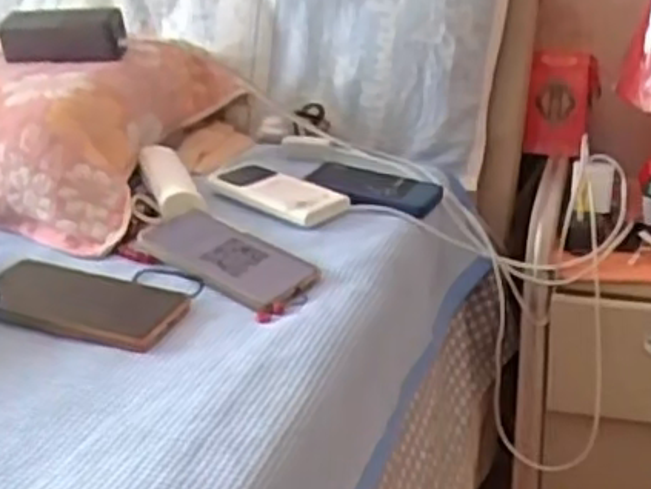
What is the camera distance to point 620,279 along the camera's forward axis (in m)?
0.986

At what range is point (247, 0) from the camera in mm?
1148

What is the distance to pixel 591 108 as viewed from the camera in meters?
1.303

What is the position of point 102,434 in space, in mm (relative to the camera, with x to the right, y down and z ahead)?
(-146, 124, 619)

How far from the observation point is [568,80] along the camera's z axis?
1.266 m

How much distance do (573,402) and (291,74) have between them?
0.536m

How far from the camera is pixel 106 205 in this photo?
88.6 centimetres

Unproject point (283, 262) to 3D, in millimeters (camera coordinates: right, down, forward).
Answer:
(-36, 15, 810)

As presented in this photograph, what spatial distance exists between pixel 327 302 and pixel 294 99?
1.555 ft

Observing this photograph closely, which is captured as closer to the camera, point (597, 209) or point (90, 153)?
point (90, 153)

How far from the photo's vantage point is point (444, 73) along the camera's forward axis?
1081 mm

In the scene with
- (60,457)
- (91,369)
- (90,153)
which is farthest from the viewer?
(90,153)

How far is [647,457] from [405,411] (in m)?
0.362

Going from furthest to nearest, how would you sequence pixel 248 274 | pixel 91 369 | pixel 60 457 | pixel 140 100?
pixel 140 100
pixel 248 274
pixel 91 369
pixel 60 457

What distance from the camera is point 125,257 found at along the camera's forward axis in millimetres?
843

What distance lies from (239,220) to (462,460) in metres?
0.365

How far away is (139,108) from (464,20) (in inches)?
15.83

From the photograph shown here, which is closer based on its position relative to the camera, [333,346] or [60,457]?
[60,457]

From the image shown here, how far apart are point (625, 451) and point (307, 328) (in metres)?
0.494

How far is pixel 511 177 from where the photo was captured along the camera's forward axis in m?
1.216

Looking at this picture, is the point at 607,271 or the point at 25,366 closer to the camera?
the point at 25,366

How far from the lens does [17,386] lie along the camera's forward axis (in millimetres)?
675

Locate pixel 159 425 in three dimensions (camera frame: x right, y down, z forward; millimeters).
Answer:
(-109, 119, 619)
